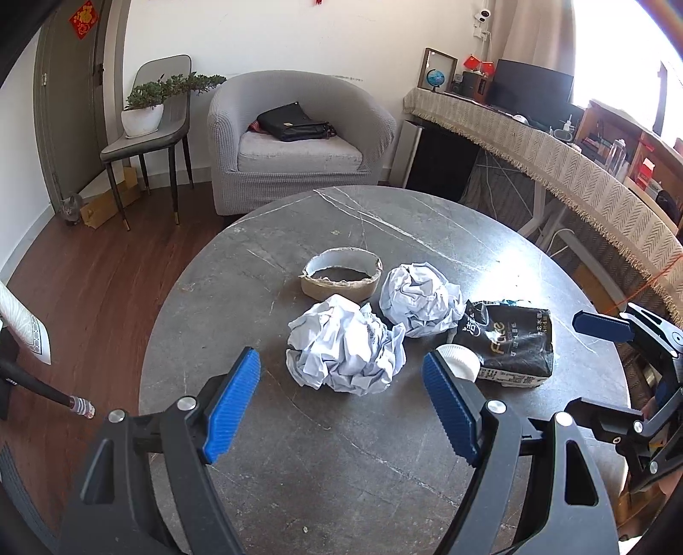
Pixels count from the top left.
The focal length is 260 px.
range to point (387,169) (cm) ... 161
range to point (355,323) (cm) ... 13
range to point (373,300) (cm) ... 19
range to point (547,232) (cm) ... 90
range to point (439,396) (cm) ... 9
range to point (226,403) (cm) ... 8
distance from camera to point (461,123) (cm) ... 98
